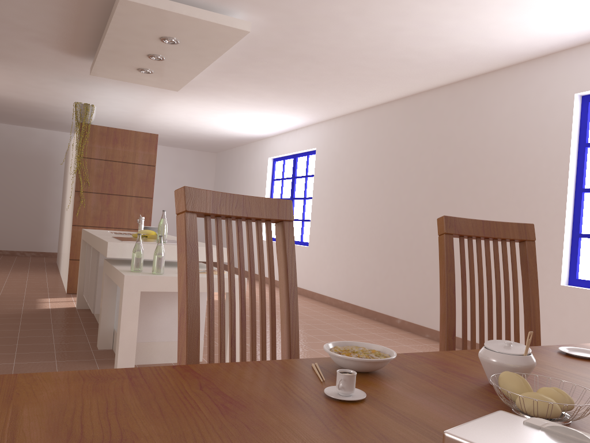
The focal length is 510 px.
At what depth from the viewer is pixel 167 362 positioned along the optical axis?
3.46 meters

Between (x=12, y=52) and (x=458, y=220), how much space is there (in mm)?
5136

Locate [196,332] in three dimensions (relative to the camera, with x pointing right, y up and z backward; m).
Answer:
(-0.20, -0.23, -1.06)

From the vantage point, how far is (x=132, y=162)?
6.24 metres

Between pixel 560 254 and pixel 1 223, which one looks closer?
pixel 560 254

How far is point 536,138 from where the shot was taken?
4.09m

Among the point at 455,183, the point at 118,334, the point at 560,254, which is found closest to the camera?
the point at 118,334

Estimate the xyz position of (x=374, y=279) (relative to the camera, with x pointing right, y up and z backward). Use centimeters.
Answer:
(92, -67, -588)

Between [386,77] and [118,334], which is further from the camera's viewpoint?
[386,77]

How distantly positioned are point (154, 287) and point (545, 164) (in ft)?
10.1

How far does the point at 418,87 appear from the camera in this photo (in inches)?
205

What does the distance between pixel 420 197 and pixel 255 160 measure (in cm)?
471

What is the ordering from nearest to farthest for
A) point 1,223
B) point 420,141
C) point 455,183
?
point 455,183 → point 420,141 → point 1,223

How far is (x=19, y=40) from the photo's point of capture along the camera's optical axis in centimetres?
469

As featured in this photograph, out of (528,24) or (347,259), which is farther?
(347,259)

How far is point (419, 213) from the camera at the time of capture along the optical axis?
17.3 ft

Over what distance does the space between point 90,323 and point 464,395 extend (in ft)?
13.9

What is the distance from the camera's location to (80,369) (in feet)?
10.4

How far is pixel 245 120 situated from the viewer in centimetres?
757

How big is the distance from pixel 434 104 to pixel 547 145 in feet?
4.76

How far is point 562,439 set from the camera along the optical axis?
1.78 ft

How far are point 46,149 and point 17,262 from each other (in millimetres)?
2448

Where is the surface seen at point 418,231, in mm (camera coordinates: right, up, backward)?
(1274, -104, -5269)
